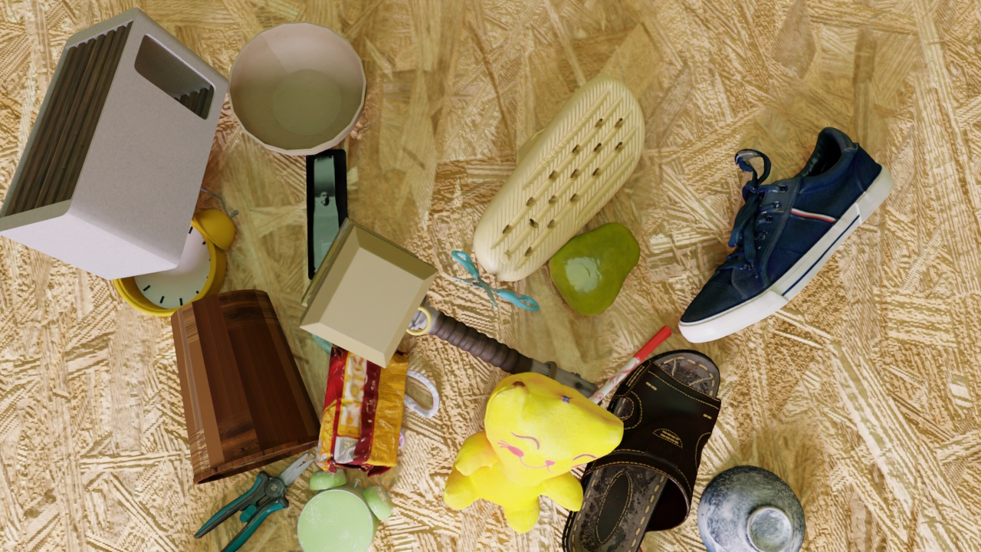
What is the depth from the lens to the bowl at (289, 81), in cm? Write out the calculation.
Opposite edges: (229, 89), (366, 89)
Actual size across the view ≈ 15.5 cm
Size in pixels = 366 - 229 = 137 px
Focal length ≈ 700 px
Depth = focal length · actual size / size in pixels = 700 · 15.5 / 137 = 79.2 cm
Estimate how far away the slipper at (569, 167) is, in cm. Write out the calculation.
Opposite edges: (637, 99), (483, 269)
Actual size across the view ≈ 25.3 cm
Size in pixels = √((637 - 483)² + (269 - 99)²) = 229 px
Depth = focal length · actual size / size in pixels = 700 · 25.3 / 229 = 77.3 cm
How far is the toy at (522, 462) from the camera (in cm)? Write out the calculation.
Opposite edges: (583, 395), (511, 527)
Actual size across the view ≈ 14.9 cm
Size in pixels = √((583 - 511)² + (527 - 395)²) = 150 px
Depth = focal length · actual size / size in pixels = 700 · 14.9 / 150 = 69.5 cm
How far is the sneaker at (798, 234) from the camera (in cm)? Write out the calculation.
Opposite edges: (856, 142), (680, 332)
Actual size across the view ≈ 28.0 cm
Size in pixels = √((856 - 680)² + (332 - 142)²) = 259 px
Depth = focal length · actual size / size in pixels = 700 · 28.0 / 259 = 75.7 cm
